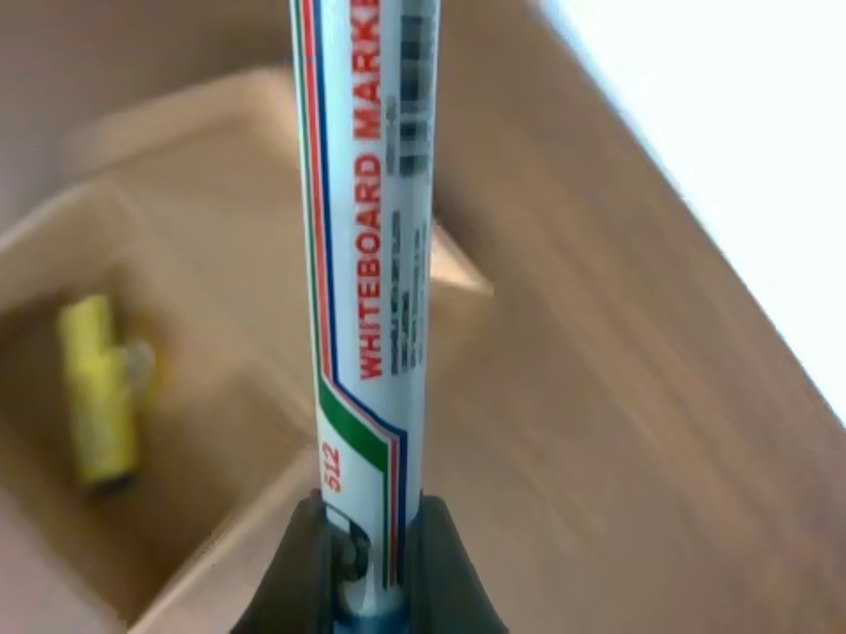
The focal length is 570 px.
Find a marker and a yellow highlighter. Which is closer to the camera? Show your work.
Marker: at (363, 37), depth ≈ 5.6 cm
Yellow highlighter: at (104, 437), depth ≈ 35.3 cm
Compare the depths: 5.6 < 35.3
Closer: marker
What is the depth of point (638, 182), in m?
0.455
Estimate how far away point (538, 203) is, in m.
0.440
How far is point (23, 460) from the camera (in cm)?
35.3
